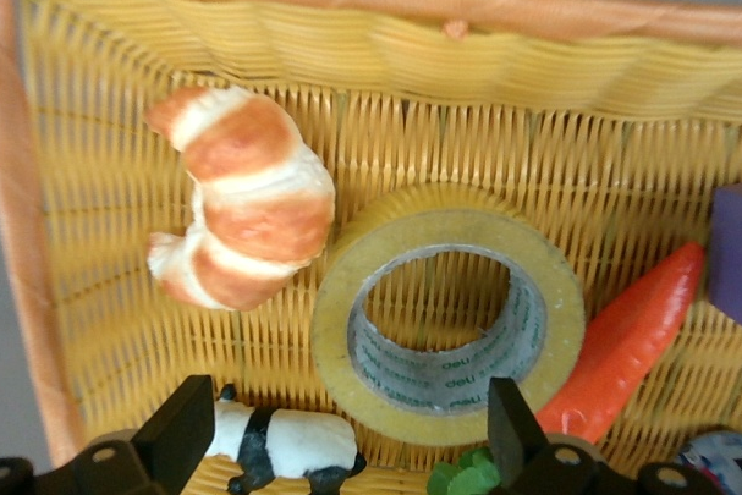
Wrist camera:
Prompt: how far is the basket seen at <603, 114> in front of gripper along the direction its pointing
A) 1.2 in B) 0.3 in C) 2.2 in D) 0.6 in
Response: C

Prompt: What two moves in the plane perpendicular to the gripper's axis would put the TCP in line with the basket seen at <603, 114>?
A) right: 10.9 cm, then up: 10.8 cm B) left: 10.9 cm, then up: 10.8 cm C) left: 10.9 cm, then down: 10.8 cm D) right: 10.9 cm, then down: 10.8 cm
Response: A

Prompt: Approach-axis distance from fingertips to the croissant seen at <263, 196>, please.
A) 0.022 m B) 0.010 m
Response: A

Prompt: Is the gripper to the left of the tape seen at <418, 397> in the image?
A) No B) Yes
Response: B

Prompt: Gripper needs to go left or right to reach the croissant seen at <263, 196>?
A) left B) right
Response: A

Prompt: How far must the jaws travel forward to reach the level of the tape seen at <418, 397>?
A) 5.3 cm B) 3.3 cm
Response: A

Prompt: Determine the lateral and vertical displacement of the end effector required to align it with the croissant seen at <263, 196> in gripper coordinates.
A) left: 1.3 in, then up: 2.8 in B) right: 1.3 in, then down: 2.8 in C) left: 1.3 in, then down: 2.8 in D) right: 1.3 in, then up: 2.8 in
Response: A

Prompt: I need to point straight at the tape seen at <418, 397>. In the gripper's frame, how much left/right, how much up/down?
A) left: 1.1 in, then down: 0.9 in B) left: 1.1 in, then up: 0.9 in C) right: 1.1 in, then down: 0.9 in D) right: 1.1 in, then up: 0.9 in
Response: C

